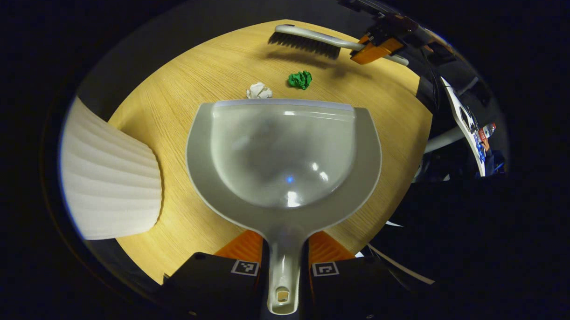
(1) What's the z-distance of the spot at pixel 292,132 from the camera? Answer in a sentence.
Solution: It's roughly 15.9 cm from the lens.
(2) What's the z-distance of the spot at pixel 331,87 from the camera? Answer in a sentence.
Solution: It's roughly 25.1 cm from the lens.
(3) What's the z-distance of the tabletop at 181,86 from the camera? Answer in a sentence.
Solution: It's roughly 22.8 cm from the lens.
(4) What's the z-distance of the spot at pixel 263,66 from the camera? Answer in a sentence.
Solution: It's roughly 25.1 cm from the lens.
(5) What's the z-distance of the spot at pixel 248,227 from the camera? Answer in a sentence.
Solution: It's roughly 11.1 cm from the lens.
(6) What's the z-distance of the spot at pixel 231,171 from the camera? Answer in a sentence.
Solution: It's roughly 15.3 cm from the lens.
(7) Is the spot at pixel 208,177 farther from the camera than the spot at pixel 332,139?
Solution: no
